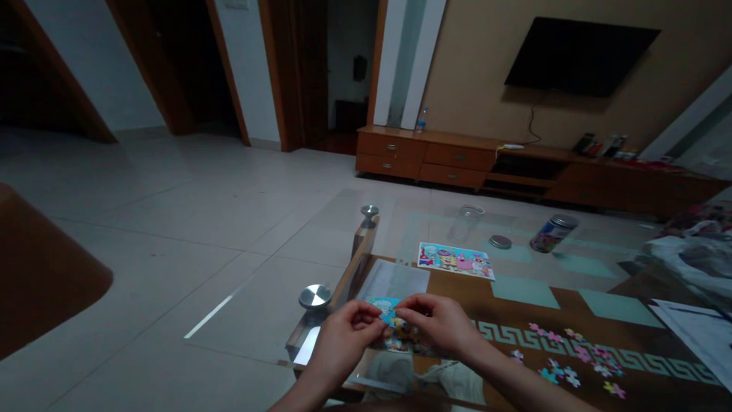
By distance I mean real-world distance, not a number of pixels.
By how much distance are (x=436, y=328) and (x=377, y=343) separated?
0.331 ft

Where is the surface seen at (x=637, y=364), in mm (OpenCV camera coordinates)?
(405, 312, 281)

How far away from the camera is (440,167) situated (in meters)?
1.693

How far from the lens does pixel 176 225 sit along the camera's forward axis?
3.746 ft

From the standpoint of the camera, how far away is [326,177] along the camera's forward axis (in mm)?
1878

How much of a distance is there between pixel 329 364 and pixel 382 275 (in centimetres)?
57.2

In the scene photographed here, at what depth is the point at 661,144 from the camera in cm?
149.9

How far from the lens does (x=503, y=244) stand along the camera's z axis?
0.550 metres

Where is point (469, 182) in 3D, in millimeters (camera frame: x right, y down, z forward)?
(790, -225, 1728)

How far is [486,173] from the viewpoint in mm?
1676

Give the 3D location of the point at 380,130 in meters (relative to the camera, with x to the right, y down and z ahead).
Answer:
(0.123, -0.736, 1.826)

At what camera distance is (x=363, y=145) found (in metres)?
1.672

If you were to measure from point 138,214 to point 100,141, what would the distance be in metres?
1.122

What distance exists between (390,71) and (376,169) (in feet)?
2.801

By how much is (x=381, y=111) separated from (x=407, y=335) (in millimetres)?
1911

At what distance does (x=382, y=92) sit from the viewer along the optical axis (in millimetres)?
1797

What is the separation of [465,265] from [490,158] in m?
1.475

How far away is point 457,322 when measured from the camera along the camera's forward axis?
0.237 meters
